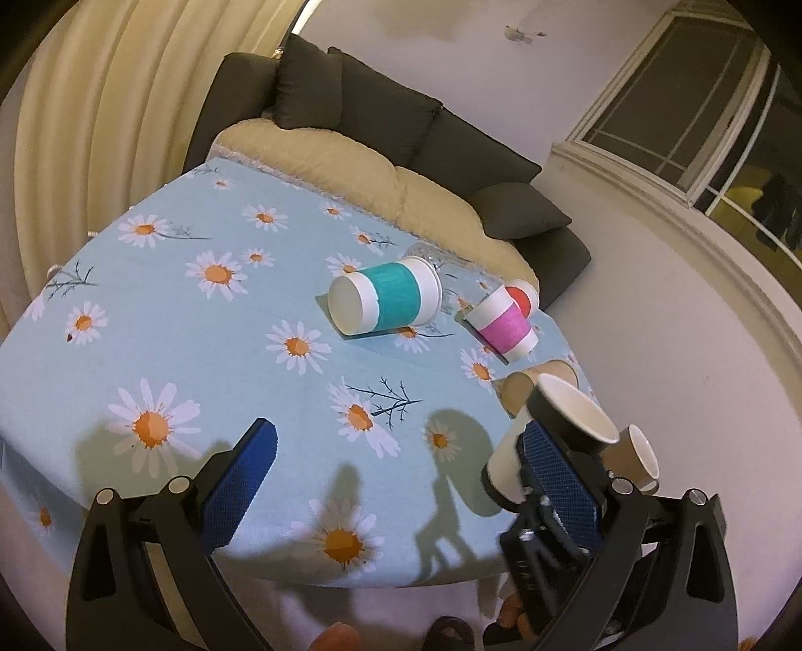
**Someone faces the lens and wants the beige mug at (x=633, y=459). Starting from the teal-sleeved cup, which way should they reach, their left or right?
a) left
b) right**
a) left

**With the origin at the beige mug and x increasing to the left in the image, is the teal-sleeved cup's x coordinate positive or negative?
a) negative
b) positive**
b) positive

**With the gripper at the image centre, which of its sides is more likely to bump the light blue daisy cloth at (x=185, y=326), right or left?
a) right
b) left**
b) left

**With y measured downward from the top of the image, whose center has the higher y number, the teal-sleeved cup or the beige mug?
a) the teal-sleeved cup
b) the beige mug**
b) the beige mug

